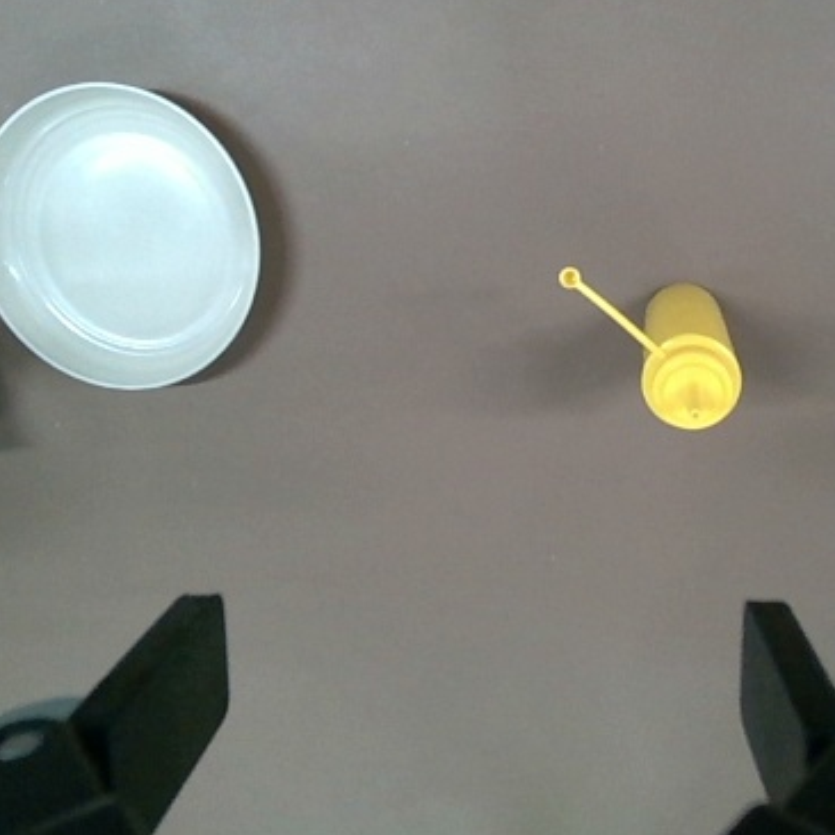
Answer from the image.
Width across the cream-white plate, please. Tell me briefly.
Close to 0.196 metres.

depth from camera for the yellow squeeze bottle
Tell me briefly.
Estimated at 0.413 metres.

